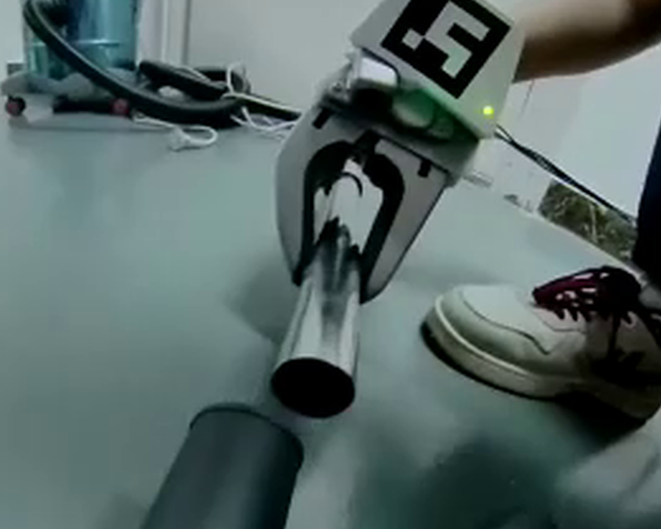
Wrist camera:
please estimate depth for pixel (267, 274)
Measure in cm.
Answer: Roughly 35.6 cm from the viewpoint.
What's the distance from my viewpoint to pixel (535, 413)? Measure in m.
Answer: Maybe 0.306 m.
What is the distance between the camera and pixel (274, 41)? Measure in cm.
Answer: 104.1 cm.
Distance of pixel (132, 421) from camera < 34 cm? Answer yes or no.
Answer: Yes
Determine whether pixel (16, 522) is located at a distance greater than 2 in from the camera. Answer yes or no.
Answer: Yes
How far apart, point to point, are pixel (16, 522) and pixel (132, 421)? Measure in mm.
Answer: Somewhere around 83 mm.
